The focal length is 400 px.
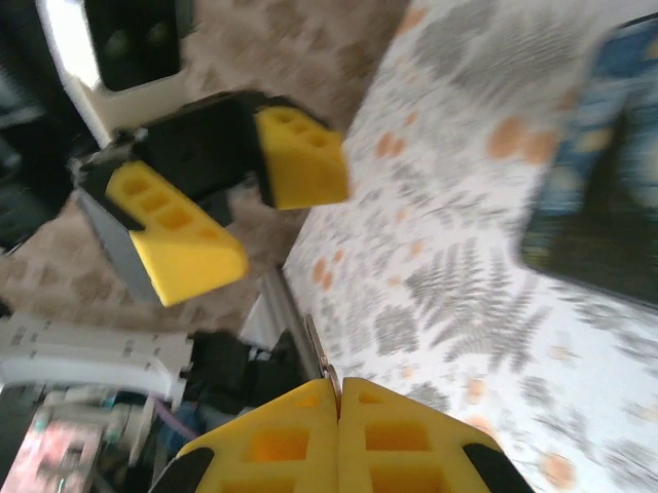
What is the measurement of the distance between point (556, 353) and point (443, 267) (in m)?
0.130

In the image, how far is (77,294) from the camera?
28.75 inches

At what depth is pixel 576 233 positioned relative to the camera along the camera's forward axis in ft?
0.592

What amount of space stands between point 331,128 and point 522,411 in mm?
211

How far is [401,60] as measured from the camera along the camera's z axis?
579 mm

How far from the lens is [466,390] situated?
0.976ft

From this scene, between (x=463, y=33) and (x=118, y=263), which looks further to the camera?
(x=463, y=33)

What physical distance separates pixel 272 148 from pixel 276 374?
38.2cm

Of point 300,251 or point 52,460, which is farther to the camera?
point 52,460

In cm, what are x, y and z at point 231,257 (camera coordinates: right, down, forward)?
(-3.8, 0.4, 15.3)

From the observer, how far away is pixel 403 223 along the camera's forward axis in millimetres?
442

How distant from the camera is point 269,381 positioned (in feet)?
1.643

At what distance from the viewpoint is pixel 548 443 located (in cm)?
23.4

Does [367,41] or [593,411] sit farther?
[367,41]

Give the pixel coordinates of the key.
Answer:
(321, 358)

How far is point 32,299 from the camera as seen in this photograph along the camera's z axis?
712 mm

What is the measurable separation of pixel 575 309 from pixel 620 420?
0.213 ft

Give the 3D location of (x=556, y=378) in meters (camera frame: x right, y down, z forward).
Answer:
(0.137, 0.081, 0.242)
